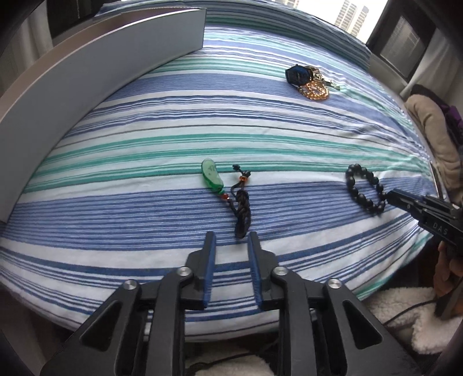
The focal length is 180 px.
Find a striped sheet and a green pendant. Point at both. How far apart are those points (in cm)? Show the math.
Striped sheet: at (118, 204), depth ≈ 13.5 cm
Green pendant: at (213, 179), depth ≈ 15.2 cm
Difference across the image ≈ 8.7 cm
Depth difference = 15.2 - 13.5 = 1.7 cm
Distance = sqrt(difference across the image^2 + depth difference^2) = sqrt(8.7^2 + 1.7^2) = 8.9 cm
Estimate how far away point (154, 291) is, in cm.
6.9
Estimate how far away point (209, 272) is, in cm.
8.4
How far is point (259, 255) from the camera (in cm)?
9.3
